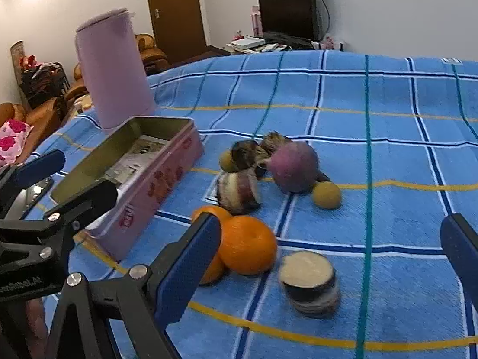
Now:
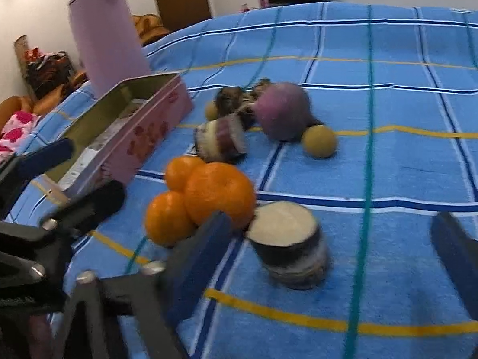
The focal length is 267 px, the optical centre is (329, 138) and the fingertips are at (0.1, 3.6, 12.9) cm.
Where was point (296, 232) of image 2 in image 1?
[319, 276]
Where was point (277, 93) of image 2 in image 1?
[291, 152]
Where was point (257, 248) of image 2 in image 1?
[286, 288]
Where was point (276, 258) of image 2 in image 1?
[303, 296]
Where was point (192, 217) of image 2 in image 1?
[225, 263]
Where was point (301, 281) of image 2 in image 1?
[319, 312]
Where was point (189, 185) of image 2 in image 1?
[223, 237]
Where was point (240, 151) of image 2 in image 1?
[258, 202]
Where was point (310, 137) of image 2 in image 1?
[320, 192]
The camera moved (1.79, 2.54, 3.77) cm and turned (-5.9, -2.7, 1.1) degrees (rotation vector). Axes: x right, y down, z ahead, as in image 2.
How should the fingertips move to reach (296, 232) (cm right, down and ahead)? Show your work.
Same point in image 1: (319, 276)
Lens distortion: significant, but it mostly cancels in the depth
With the camera's turn undone = (319, 276) rotated by (5.9, 2.7, -1.1) degrees = (334, 243)
Shift in x = 334 − 296 = 38 px
Pixels from centre = 334 − 329 = 5 px
Depth = (focal length × move right − pixels from centre × move ahead) / shift = (267 × 1.79 − 5 × 3.77) / 38 = (477.93 − 18.85) / 38 = 459.08 / 38 = 12.1 cm
Right of the camera ≈ -1.6 cm
Down from the camera ≈ 4.5 cm
From the fingertips = (right, down, depth) − fingertips = (-1.6, 4.5, 12.1) − (0.1, 3.6, 12.9) = (-1.7, 0.9, -0.8) cm
Would the fingertips close on that exact spot? yes
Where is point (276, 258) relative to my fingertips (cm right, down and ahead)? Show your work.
Same point in image 1: (303, 296)
Lens distortion: significant, but it mostly cancels in the depth
With the camera's turn undone = (303, 296) rotated by (5.9, 2.7, -1.1) degrees = (319, 261)
Shift in x = 319 − 276 = 43 px
Pixels from centre = 319 − 329 = -10 px
Depth = (focal length × move right − pixels from centre × move ahead) / shift = (267 × 1.79 − (-10) × 3.77) / 43 = (477.93 − (-37.7)) / 43 = 515.63 / 43 = 12.0 cm
Right of the camera ≈ -2.6 cm
Down from the camera ≈ 5.9 cm
From the fingertips = (right, down, depth) − fingertips = (-2.6, 5.9, 12.0) − (0.1, 3.6, 12.9) = (-2.7, 2.3, -0.9) cm
Would the fingertips close on that exact spot? no
